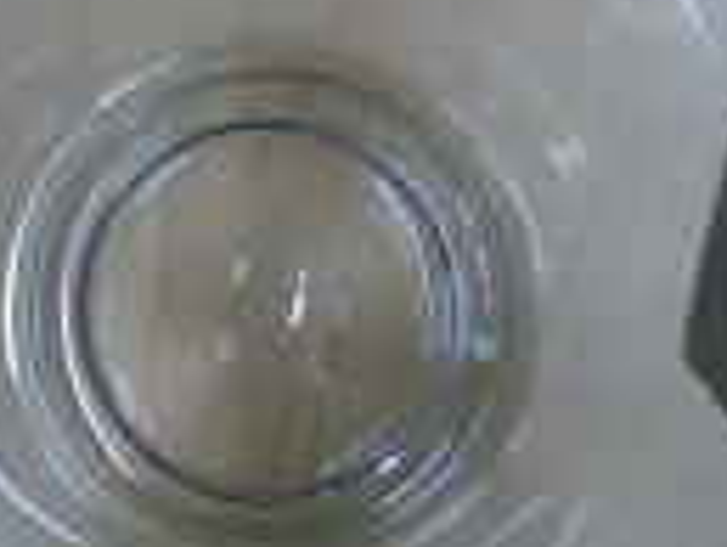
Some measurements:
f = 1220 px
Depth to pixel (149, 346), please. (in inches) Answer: About 5.9 in.
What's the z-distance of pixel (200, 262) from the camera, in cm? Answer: About 15.3 cm.
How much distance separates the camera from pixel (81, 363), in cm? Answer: About 14.6 cm.
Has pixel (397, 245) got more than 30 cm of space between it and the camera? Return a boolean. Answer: False
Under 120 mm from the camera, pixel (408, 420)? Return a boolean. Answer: False
